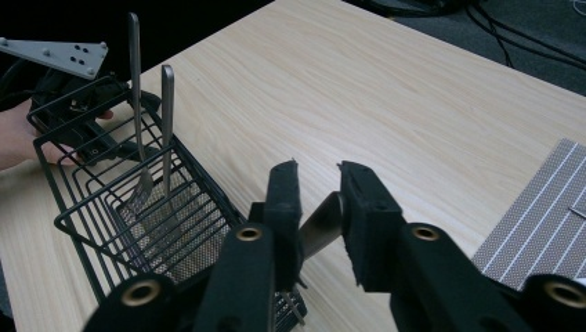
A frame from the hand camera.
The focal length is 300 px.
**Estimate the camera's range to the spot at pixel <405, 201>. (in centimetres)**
29.8 centimetres

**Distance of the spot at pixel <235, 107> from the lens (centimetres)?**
40.7 centimetres

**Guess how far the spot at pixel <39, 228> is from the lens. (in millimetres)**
332 millimetres

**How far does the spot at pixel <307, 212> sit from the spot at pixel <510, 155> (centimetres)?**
22.1 centimetres

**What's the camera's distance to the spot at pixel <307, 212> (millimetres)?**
303 millimetres

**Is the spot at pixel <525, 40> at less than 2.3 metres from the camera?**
Yes

